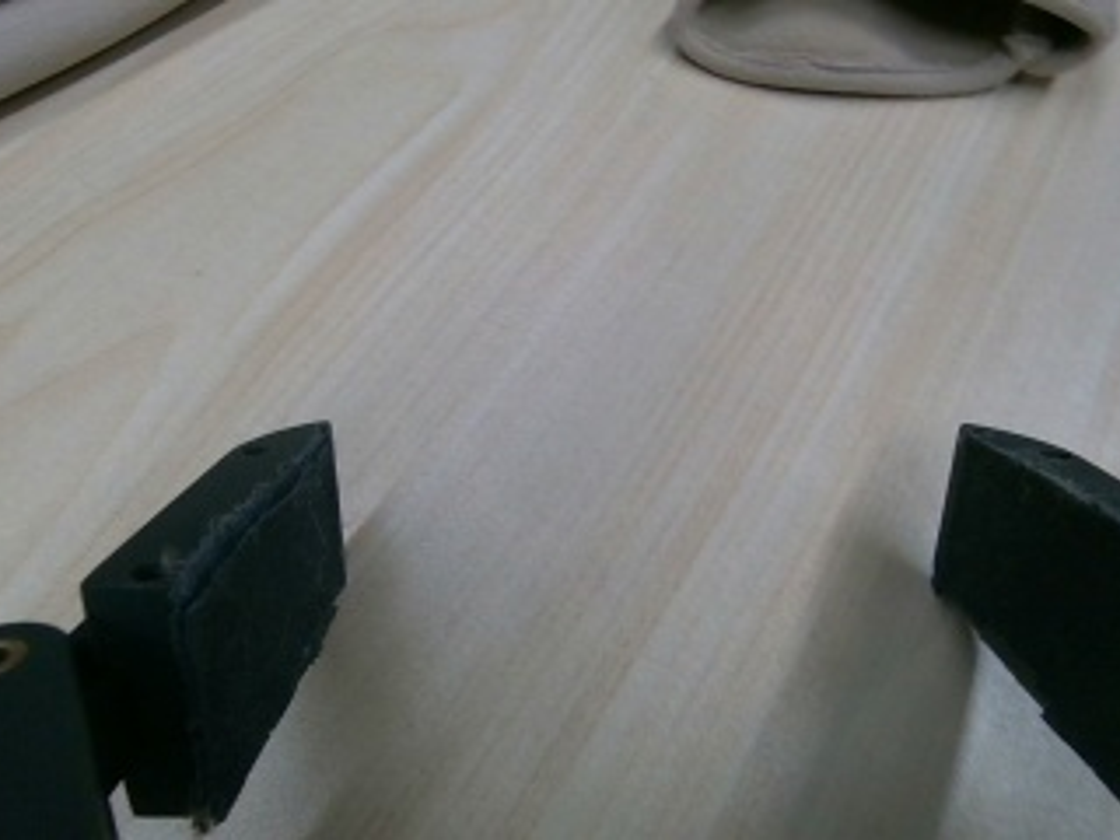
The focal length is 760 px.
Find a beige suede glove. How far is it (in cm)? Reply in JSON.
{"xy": [887, 47], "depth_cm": 15.4}
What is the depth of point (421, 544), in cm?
10.5
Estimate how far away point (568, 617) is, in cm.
10.1
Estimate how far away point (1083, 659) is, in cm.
7.0
